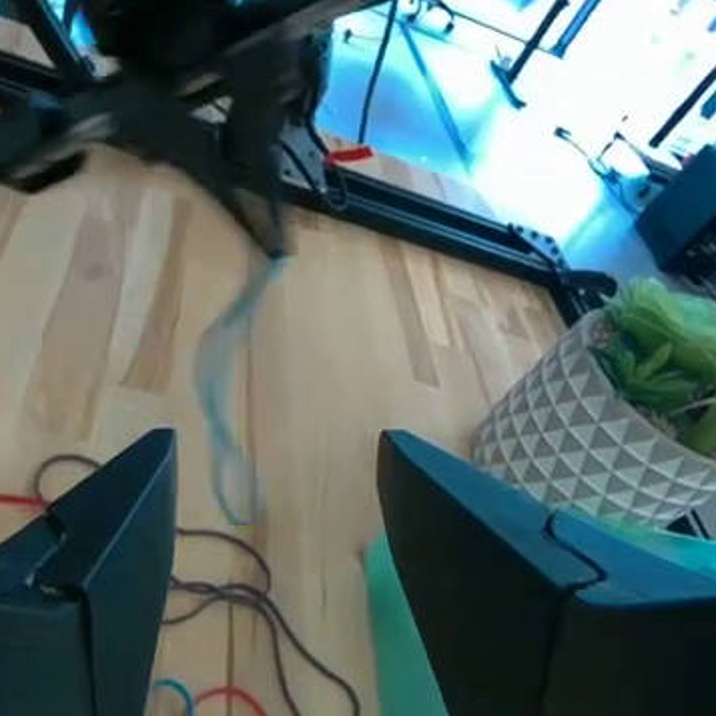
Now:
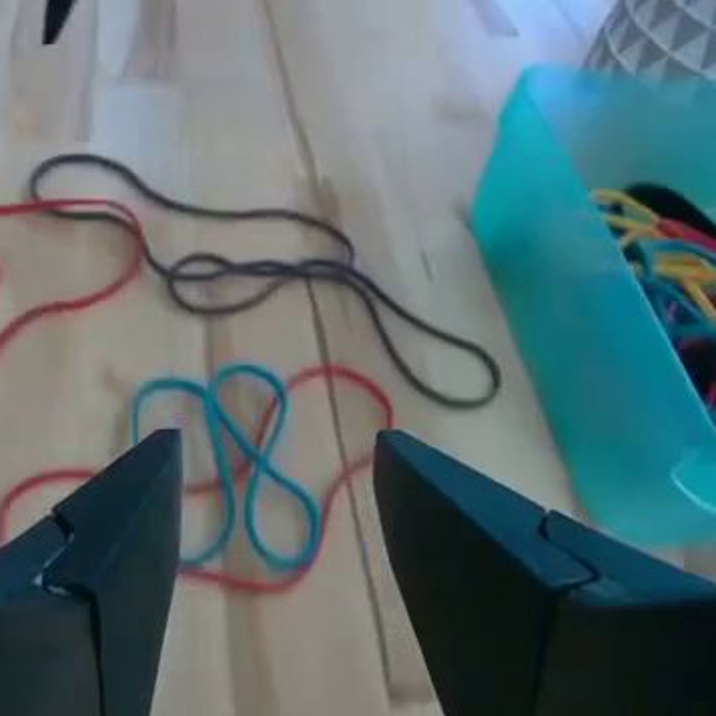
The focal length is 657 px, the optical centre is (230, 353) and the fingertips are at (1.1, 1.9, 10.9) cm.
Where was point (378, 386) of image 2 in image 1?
[263, 709]
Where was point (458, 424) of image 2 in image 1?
out of view
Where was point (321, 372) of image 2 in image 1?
[224, 691]
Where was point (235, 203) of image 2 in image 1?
[189, 520]
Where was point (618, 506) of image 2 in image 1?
out of view
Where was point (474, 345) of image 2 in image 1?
[345, 683]
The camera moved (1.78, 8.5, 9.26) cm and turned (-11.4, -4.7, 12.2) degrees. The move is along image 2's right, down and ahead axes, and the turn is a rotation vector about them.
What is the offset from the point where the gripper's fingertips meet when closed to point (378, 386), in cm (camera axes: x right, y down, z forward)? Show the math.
Match in image 1: (263, 709)
Lens distortion: small
Without the rotation = (263, 709) rotated by (11.4, 4.7, -12.2) degrees = (369, 539)
Disparity in y = 539 − 386 = 153 px
Pixels from centre = 539 − 353 = 186 px
Depth = (focal length × move down − pixels from centre × move ahead) / disparity = (657 × 8.5 − 186 × 9.26) / 153 = (5584.5 − 1722.36) / 153 = 3862.14 / 153 = 25.2 cm
Right of the camera = (x − centre x) × depth / focal length = (378 − 230) × 25.2 / 657 = 5.7 cm
Down from the camera = (y − centre y) × depth / focal length = (386 − 353) × 25.2 / 657 = 1.3 cm
From the fingertips = (right, down, depth) − fingertips = (5.7, 1.3, 25.2) − (1.1, 1.9, 10.9) = (4.6, -0.6, 14.3) cm
If I closed now, would that point be between the fingertips? no
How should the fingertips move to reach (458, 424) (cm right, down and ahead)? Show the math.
Match in image 1: out of view, so can't triangulate
Depth ≈ 23.8 cm
Right of the camera = (x − centre x) × depth / focal length = (458 − 230) × 23.8 / 657 = 8.3 cm
Down from the camera = (y − centre y) × depth / focal length = (424 − 353) × 23.8 / 657 = 2.6 cm
From the fingertips = (right, down, depth) − fingertips = (8.3, 2.6, 23.8) − (1.1, 1.9, 10.9) = (7.2, 0.7, 12.9) cm
If I closed now, would that point be between the fingertips? no
